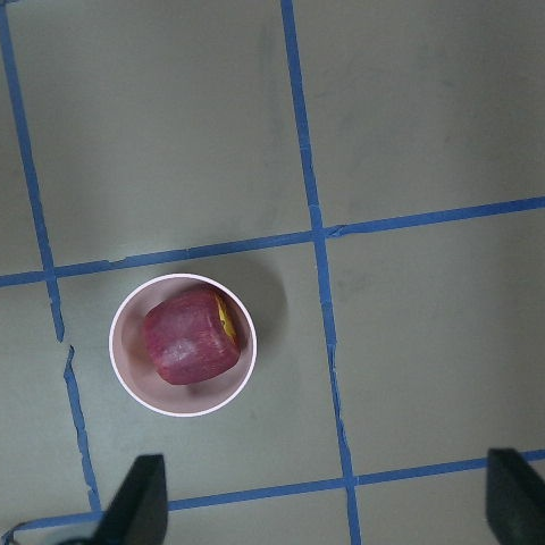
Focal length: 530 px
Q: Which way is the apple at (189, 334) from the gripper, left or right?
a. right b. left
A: b
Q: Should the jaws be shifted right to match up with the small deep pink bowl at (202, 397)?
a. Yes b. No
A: b
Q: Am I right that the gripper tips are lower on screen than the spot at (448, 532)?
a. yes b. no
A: b
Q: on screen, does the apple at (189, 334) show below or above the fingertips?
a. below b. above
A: b
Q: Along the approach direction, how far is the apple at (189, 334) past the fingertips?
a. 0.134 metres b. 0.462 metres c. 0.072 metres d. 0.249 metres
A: d
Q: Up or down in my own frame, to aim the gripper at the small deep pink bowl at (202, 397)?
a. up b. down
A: b
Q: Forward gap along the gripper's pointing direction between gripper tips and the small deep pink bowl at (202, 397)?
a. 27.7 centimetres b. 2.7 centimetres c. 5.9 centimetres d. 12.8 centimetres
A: a
